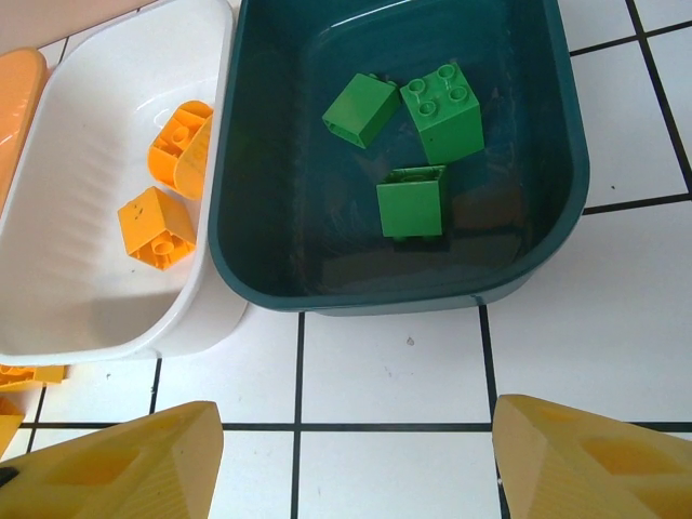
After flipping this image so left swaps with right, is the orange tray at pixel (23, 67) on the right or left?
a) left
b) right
b) right
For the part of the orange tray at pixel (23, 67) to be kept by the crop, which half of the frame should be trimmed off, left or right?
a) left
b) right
b) right
